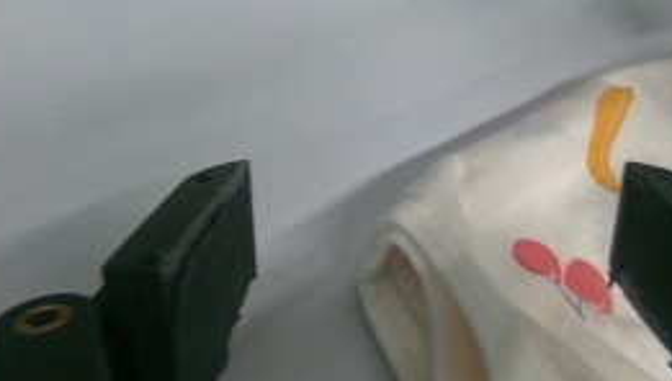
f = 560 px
What's the camera's distance to the spot at pixel 160,271? Report lengths in meters. Round it. Tell me briefly.
0.07 m.

How far from the spot at pixel 160,271 is the spot at pixel 245,225? Report lengths in meters. Round it. Tell me briefly.
Straight line: 0.03 m.

Which is further into the scene, the spot at pixel 570,117 or the spot at pixel 614,50? Answer in a sentence.
The spot at pixel 614,50, it's more distant.

